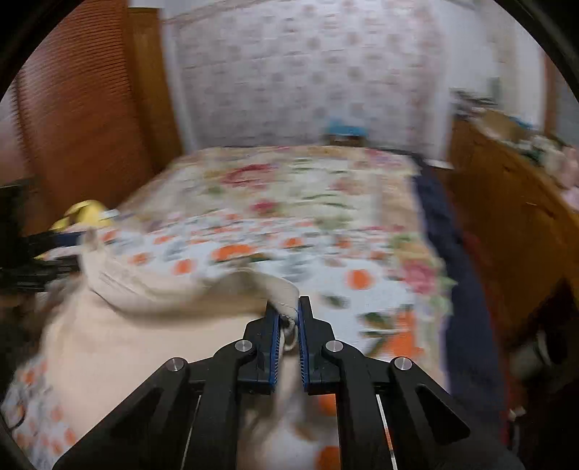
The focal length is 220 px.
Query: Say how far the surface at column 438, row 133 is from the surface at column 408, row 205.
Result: 133.3cm
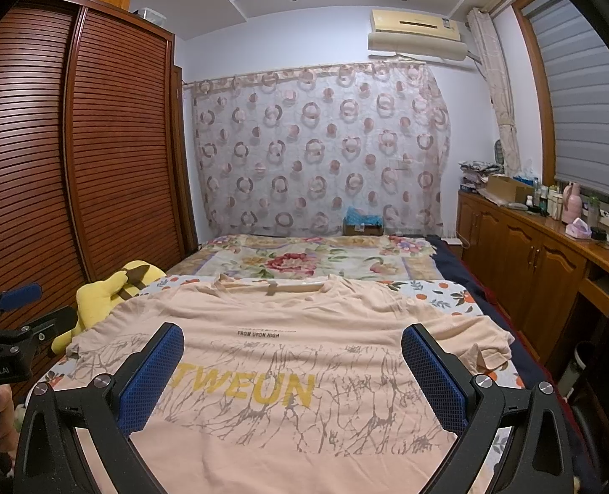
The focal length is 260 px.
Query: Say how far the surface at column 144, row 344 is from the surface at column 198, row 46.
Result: 280.9cm
